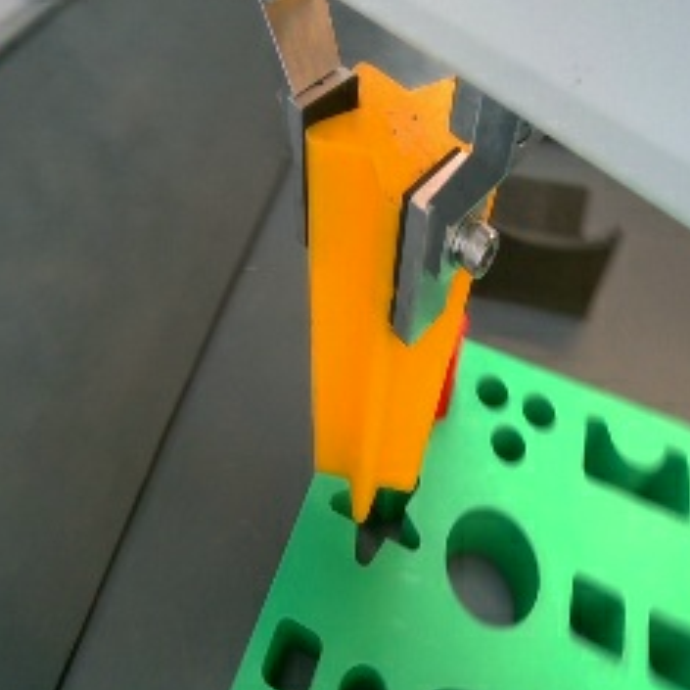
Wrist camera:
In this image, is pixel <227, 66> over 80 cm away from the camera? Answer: nope
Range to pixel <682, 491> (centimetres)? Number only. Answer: 28.7
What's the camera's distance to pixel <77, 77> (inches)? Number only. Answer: 14.4
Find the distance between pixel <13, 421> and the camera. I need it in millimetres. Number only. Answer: 282
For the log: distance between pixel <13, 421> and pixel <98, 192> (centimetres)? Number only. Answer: 14.7
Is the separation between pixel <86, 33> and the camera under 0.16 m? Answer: nope
